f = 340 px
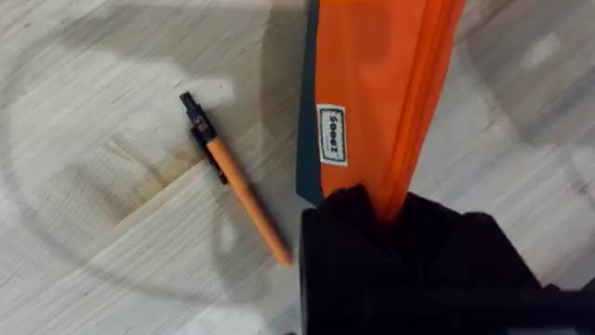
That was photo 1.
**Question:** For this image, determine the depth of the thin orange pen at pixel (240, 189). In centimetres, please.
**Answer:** 23.2 centimetres

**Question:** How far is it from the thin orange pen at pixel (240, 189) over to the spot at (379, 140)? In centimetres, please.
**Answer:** 10.5 centimetres

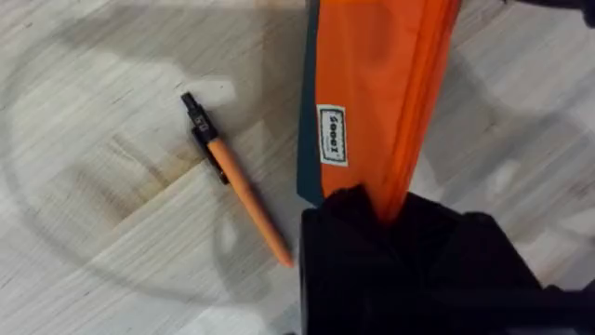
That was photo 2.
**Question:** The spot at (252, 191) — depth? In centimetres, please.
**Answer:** 24.3 centimetres

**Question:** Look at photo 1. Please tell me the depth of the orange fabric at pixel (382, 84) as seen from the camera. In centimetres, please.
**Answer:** 16.7 centimetres

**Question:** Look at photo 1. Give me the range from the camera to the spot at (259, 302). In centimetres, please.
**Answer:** 26.7 centimetres

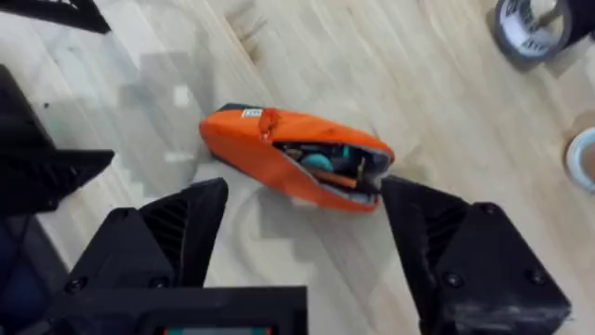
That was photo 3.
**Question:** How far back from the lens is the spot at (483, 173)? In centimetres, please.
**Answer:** 45.1 centimetres

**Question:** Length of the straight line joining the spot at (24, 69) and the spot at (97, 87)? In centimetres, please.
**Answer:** 10.2 centimetres

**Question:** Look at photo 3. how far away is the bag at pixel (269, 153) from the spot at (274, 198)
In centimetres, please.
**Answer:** 10.9 centimetres

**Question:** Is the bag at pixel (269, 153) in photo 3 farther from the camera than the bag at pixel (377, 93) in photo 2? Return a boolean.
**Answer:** true

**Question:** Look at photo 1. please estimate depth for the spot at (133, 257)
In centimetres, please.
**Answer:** 23.2 centimetres

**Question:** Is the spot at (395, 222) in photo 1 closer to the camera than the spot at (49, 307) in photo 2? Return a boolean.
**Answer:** true

